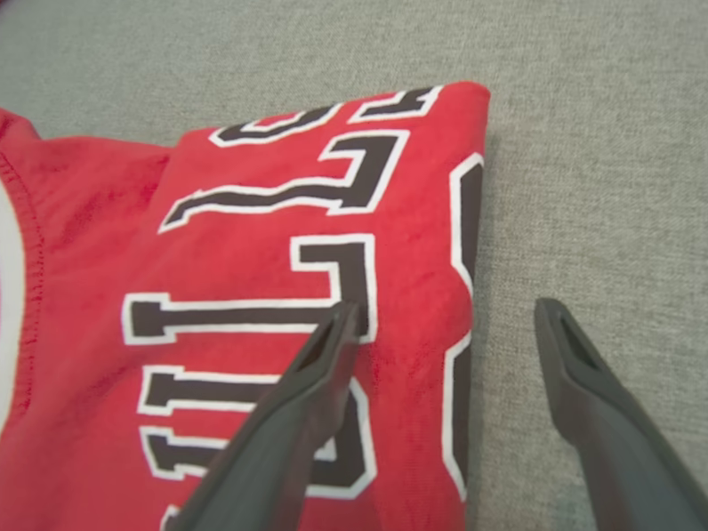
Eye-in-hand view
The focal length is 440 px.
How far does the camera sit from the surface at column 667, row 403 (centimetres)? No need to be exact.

I'd say 10 cm.

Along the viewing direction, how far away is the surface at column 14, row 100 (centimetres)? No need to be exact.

29 cm, roughly.

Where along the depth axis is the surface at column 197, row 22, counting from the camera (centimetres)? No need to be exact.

25 cm or so.

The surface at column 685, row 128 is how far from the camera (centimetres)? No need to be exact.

I'd estimate 12 cm.

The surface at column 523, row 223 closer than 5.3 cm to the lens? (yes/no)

no

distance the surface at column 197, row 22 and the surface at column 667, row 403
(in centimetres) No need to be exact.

About 27 cm apart.

